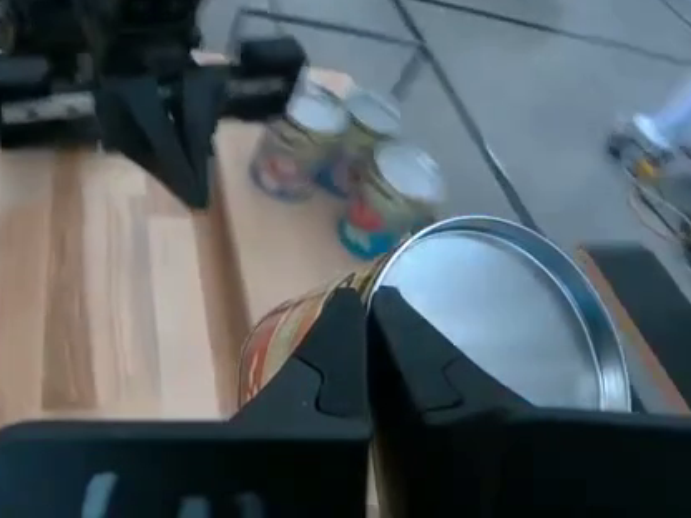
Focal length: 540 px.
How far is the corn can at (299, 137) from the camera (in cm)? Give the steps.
Actual size ≈ 10.6 cm
Endpoints: (270, 193), (323, 95)
Size in the image = √((323 - 270)² + (193 - 95)²) = 111 px
Distance from the camera = focal length · actual size / size in the image = 540 · 10.6 / 111 = 51.6 cm
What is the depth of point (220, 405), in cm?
43.5
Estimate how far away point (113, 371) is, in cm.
42.3
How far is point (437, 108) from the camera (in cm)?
249.1
